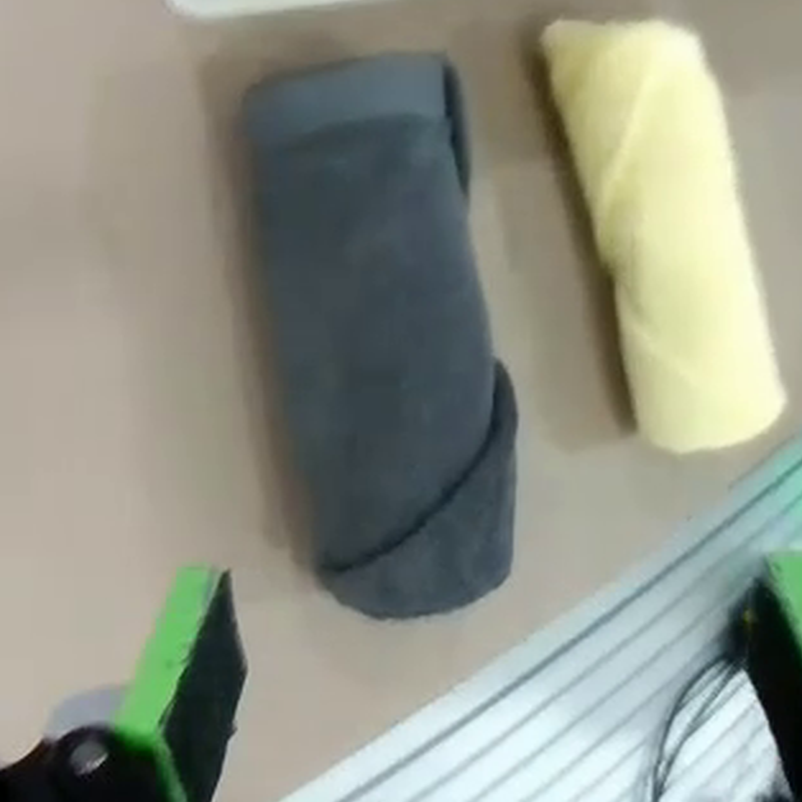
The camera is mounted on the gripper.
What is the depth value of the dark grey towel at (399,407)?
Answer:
12.5 inches.
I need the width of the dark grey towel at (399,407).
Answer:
3.0 inches.
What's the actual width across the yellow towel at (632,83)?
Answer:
2.8 inches.
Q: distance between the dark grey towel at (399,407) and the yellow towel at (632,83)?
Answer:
8.1 inches.
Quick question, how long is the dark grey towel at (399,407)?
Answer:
7.8 inches.
